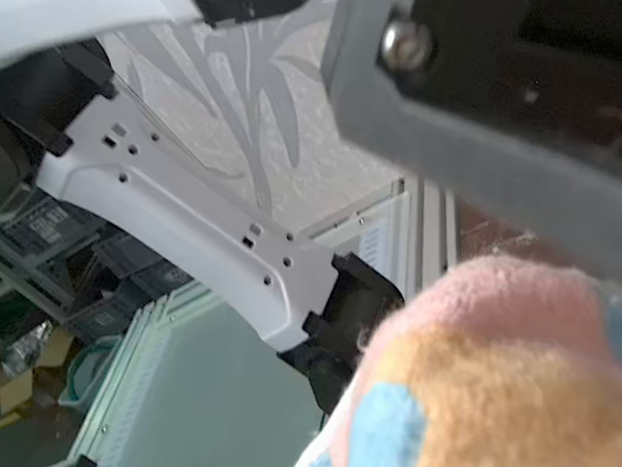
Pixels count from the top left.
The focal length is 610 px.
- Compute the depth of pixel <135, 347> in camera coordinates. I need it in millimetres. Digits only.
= 994
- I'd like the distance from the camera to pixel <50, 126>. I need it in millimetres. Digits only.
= 367
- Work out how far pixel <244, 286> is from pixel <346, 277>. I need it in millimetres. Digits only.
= 75
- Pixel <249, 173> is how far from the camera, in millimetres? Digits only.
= 821
